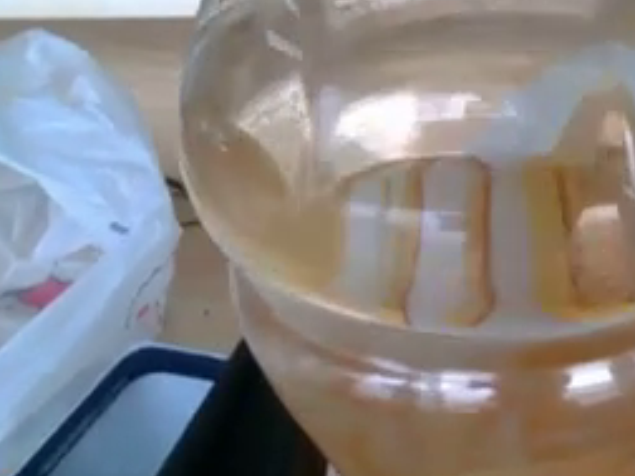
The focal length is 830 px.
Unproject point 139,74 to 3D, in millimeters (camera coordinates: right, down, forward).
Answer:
(-134, -126, 688)

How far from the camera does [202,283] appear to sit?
1.804ft

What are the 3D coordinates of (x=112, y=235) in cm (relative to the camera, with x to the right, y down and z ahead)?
(-9.9, 0.0, 43.3)

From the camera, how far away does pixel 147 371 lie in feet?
1.167

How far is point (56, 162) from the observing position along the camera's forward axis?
0.436m

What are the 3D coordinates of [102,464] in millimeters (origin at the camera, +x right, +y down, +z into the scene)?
(-78, 84, 315)

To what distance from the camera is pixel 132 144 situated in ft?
1.476

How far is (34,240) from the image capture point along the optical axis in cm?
60.1

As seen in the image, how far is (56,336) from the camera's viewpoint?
407 mm

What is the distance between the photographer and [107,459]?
31.7 cm

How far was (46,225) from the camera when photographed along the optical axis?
2.001 ft

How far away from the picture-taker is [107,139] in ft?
1.475
